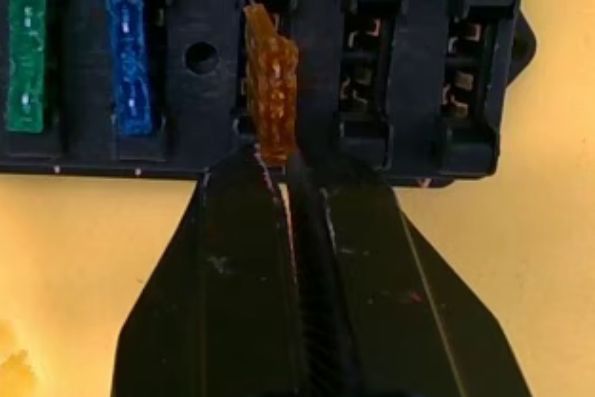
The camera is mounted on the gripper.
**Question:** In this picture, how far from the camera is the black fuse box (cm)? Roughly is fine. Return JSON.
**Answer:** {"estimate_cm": 12}

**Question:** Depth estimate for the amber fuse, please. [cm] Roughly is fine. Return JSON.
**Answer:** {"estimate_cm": 11}

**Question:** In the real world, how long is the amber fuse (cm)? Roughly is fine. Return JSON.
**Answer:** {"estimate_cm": 2}

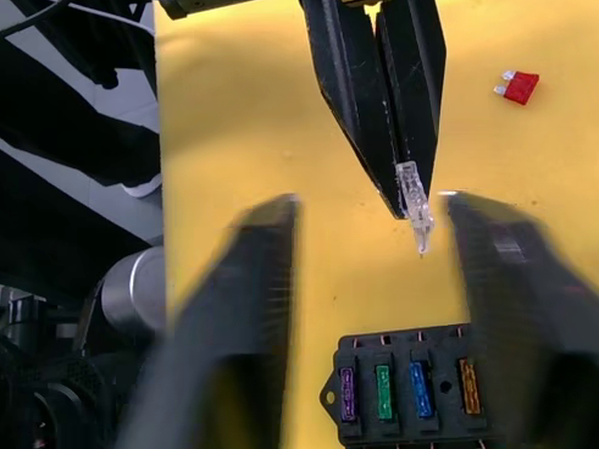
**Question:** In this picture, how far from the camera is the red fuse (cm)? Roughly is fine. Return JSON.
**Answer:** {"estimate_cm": 25}

